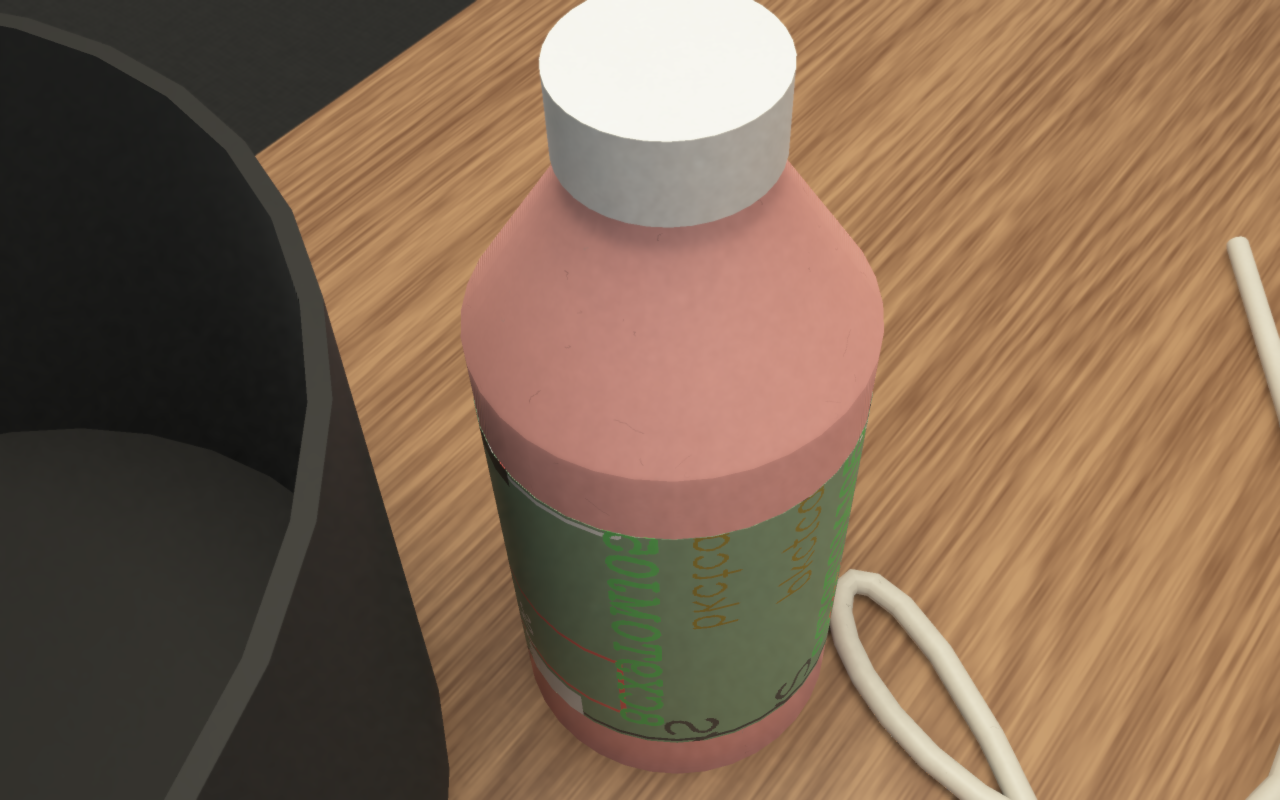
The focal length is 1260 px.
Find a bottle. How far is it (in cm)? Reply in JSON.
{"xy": [673, 386], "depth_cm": 15.7}
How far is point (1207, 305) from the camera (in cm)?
30.9
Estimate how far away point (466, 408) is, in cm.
29.6
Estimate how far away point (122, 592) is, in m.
0.263
